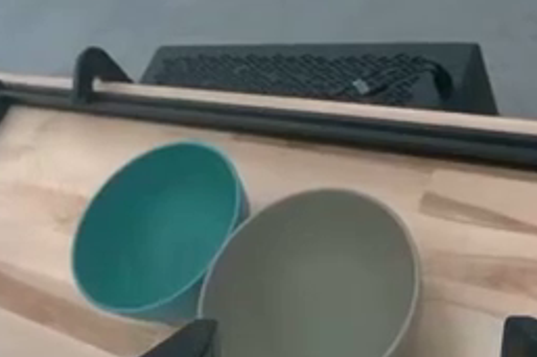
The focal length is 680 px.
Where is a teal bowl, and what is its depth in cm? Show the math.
Location: (166, 209)
Edges: (116, 311), (199, 145)
Size in the image = √((199 - 116)² + (311 - 145)²) = 186 px
Real size ≈ 14.7 cm
Depth = focal length · real size / size in the image = 680 · 14.7 / 186 = 53.7 cm
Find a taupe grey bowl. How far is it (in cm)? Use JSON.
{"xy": [310, 291], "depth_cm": 47.8}
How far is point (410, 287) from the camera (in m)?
0.409
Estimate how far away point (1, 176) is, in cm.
75.6
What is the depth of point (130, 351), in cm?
55.6
